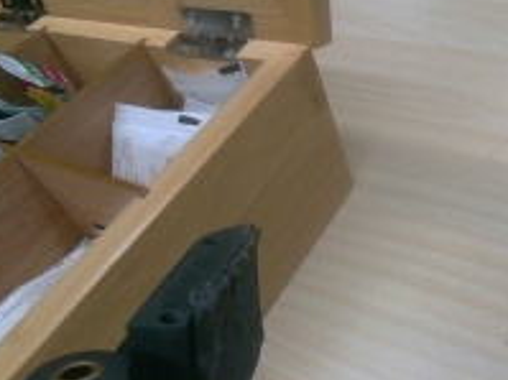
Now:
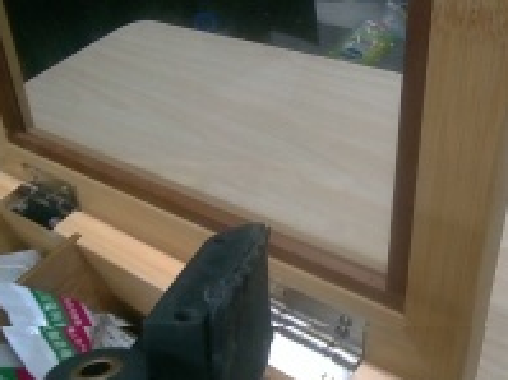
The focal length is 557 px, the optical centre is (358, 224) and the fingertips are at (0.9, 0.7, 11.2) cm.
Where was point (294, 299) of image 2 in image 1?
[201, 14]
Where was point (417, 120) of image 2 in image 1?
out of view
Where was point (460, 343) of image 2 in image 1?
out of view
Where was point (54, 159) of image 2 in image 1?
out of view
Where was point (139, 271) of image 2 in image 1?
[91, 34]
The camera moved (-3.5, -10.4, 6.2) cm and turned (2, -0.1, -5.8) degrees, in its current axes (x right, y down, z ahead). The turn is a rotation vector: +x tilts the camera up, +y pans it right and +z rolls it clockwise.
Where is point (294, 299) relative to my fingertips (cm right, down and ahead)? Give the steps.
Same point in image 1: (201, 14)
Lens distortion: small
Corrected for the turn = (201, 14) rotated by (-2, 0.1, 5.8) degrees = (225, 22)
Parallax in y = 22 - 299 = -277 px
Pixels from centre = 22 - 224 = -202 px
Depth = (focal length * move down - pixels from centre * move ahead) / parallax = (557 * (-10.4) - (-202) * 6.2) / (-277) = (-5792.8 - (-1252.4)) / (-277) = -4540.4 / (-277) = 16.4 cm
Right of the camera = (x - centre x) * depth / focal length = (294 - 358) * 16.4 / 557 = -1.9 cm
Down from the camera = (y - centre y) * depth / focal length = (299 - 224) * 16.4 / 557 = 2.2 cm
Offset = (right, down, depth) - fingertips = (-1.9, 2.2, 16.4) - (0.9, 0.7, 11.2) = (-2.8, 1.5, 5.2) cm
Between the fingers? no
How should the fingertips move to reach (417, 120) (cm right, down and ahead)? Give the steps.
Same point in image 1: out of view, so can't triangulate
Depth by eye: about 11.7 cm
Right of the camera = (x - centre x) * depth / focal length = (417 - 358) * 11.7 / 557 = 1.2 cm
Down from the camera = (y - centre y) * depth / focal length = (120 - 224) * 11.7 / 557 = -2.2 cm
Offset = (right, down, depth) - fingertips = (1.2, -2.2, 11.7) - (0.9, 0.7, 11.2) = (0.3, -2.9, 0.5) cm
Between the fingers? no
